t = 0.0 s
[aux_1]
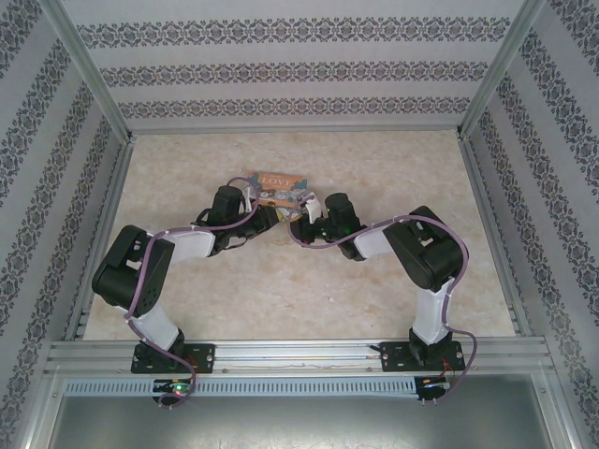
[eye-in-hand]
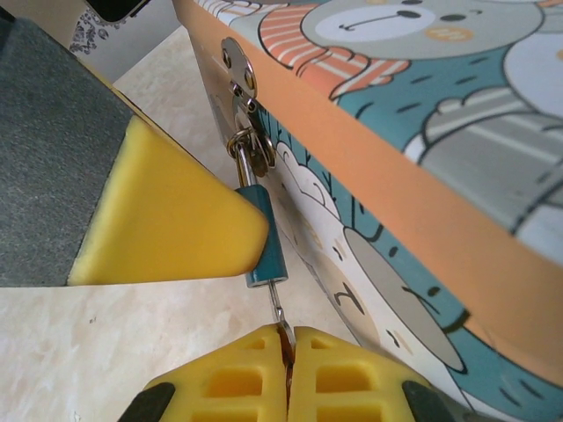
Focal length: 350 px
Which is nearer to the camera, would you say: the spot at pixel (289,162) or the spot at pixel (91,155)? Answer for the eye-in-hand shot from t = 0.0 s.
Should be the spot at pixel (91,155).

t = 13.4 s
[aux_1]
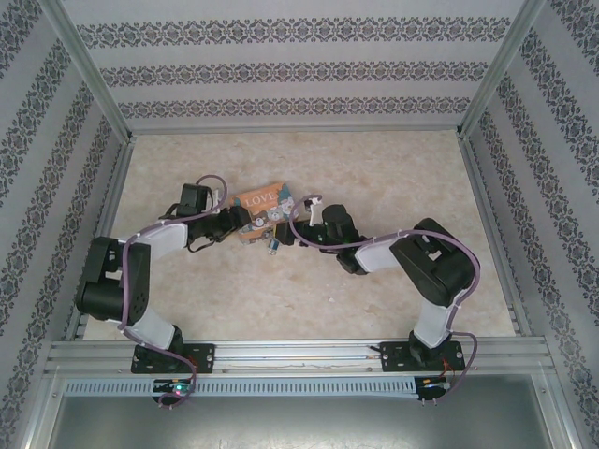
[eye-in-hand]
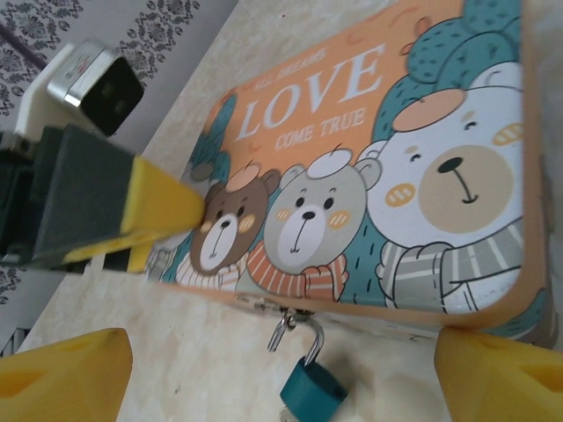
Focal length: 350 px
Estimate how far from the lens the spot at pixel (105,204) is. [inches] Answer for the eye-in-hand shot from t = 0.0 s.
Roughly 3 in from the viewpoint.

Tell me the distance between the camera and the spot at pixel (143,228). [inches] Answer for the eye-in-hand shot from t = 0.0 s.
Approximately 3 in.

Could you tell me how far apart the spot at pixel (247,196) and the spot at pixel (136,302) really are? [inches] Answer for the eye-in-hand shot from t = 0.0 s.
Approximately 6 in.

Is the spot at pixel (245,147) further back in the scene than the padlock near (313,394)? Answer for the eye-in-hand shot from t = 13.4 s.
Yes.

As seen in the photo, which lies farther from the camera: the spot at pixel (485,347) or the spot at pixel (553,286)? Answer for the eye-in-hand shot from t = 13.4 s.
The more distant is the spot at pixel (553,286).

